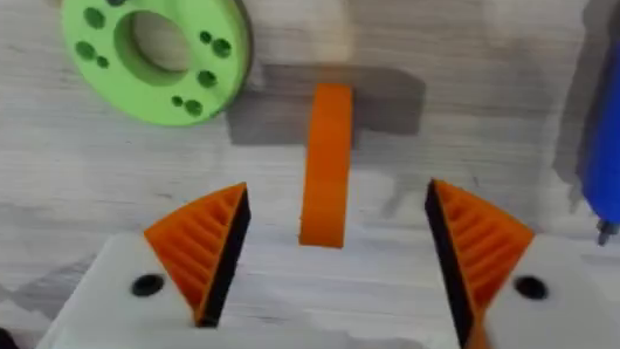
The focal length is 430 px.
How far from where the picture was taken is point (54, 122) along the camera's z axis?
0.269m

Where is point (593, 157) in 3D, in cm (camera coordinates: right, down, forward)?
(14.9, -0.9, 21.9)

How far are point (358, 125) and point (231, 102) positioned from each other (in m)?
0.074

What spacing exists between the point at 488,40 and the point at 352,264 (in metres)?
0.178

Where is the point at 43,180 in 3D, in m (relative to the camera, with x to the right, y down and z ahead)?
(-0.180, 0.004, 0.296)

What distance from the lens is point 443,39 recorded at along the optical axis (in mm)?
218

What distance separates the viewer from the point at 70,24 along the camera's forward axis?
0.213 m

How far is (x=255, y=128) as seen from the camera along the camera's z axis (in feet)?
0.846

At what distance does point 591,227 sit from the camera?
0.276 meters

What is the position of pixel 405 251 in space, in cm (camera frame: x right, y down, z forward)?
(6.8, 5.5, 30.3)

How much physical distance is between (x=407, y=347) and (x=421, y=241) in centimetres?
12.4

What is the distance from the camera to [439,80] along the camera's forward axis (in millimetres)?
230

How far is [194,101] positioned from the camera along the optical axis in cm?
23.7

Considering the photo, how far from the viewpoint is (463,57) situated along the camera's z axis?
223mm

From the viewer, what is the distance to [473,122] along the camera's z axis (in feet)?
0.796

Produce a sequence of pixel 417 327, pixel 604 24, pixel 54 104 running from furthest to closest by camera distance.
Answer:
1. pixel 417 327
2. pixel 54 104
3. pixel 604 24

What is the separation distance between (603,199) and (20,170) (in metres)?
0.357

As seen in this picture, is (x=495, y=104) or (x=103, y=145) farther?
(x=103, y=145)

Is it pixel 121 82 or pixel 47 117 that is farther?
pixel 47 117

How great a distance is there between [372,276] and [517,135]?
0.479ft

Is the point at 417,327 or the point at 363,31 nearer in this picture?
the point at 363,31

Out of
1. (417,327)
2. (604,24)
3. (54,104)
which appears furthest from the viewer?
(417,327)

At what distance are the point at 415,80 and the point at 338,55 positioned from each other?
0.044m
